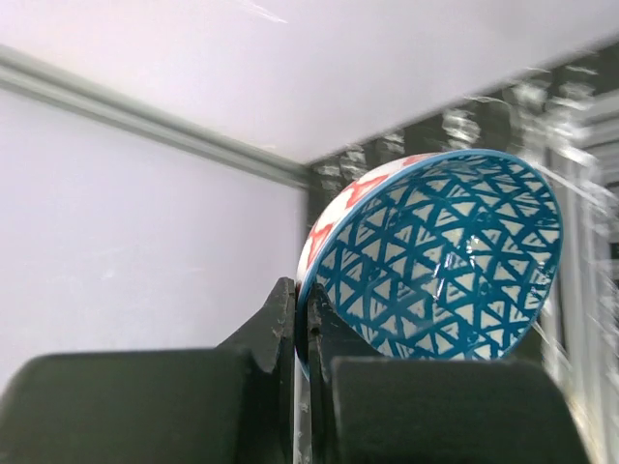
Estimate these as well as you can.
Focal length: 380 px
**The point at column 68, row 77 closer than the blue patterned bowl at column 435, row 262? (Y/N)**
N.

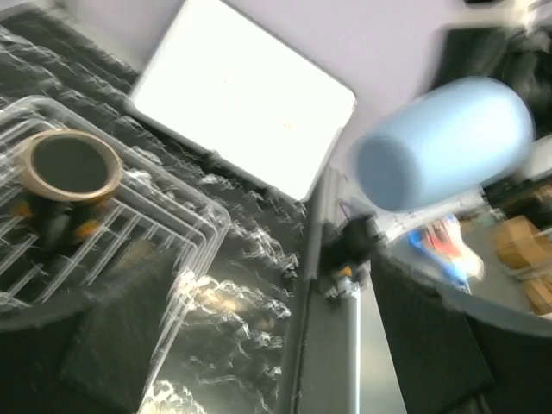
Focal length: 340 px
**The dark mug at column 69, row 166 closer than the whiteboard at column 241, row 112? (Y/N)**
Y.

